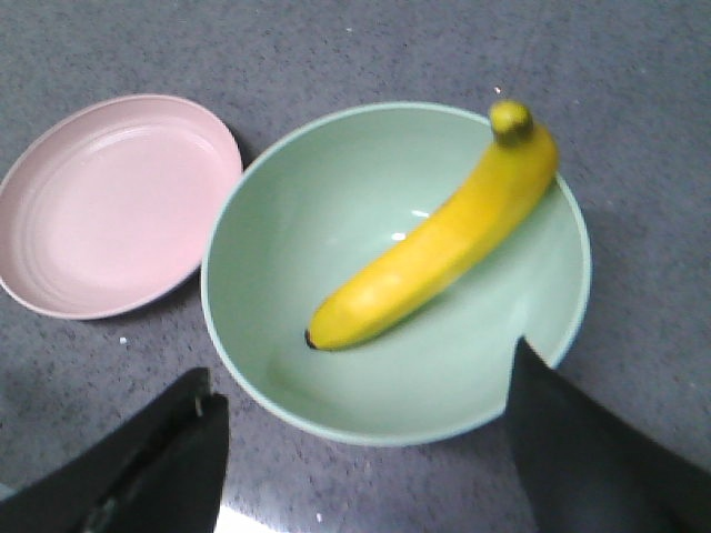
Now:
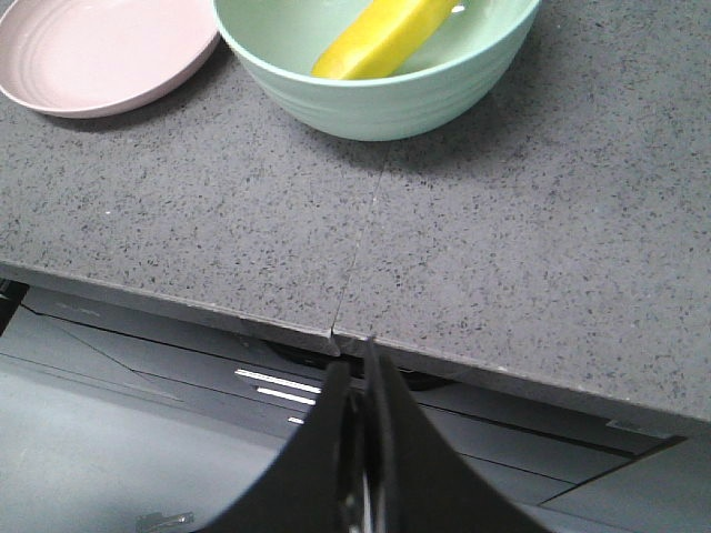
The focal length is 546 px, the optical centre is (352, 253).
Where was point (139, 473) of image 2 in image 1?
hidden
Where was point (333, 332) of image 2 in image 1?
out of view
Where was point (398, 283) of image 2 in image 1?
out of view
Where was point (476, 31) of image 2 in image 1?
[495, 273]
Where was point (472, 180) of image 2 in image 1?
[475, 457]
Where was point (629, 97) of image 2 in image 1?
[660, 372]
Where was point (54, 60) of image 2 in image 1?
[57, 223]
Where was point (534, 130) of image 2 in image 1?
hidden
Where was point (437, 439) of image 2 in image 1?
on the gripper
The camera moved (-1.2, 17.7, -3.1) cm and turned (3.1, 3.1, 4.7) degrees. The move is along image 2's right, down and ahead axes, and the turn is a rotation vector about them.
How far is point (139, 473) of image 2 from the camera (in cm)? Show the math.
Same point in image 1: hidden, so can't triangulate
Depth ≈ 114.3 cm
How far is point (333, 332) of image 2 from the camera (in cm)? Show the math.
Same point in image 1: out of view, so can't triangulate
Depth ≈ 31.4 cm
